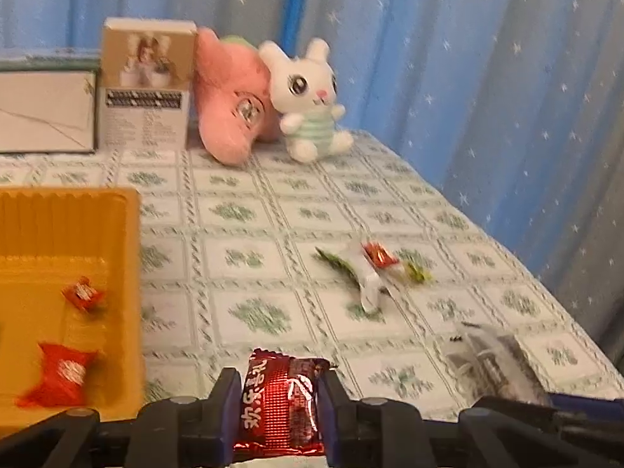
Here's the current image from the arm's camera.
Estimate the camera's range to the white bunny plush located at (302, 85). The estimated depth of the white bunny plush located at (302, 85) from the camera is 660 millimetres.
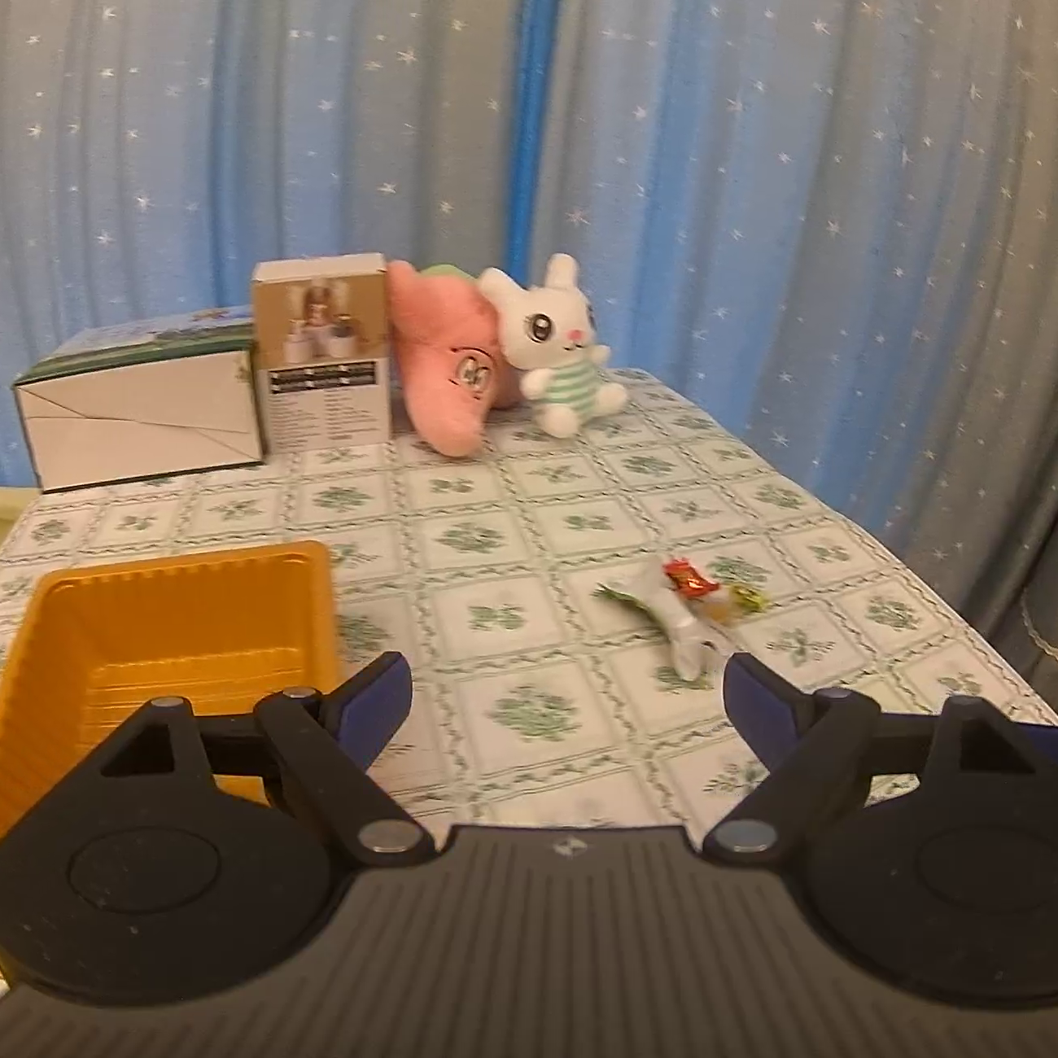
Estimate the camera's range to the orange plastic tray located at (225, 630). The estimated depth of the orange plastic tray located at (225, 630) from the camera is 348 millimetres.
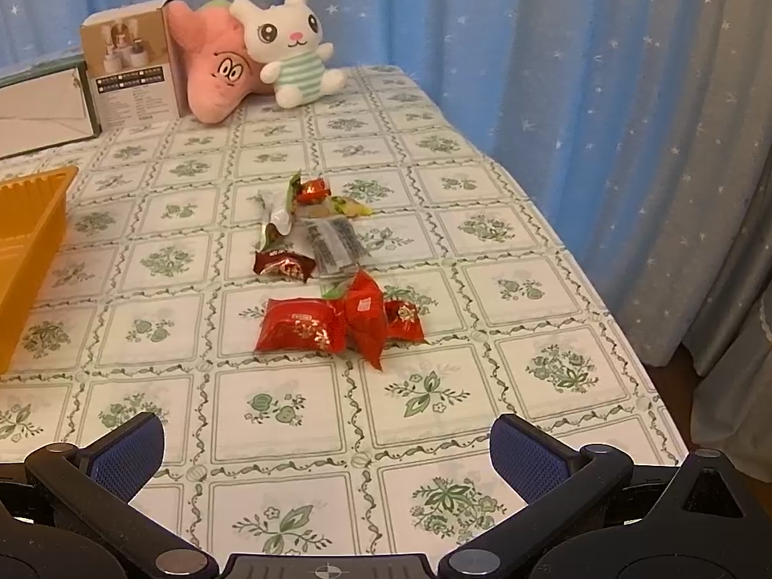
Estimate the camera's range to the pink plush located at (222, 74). The estimated depth of the pink plush located at (222, 74) from the camera is 683 millimetres.
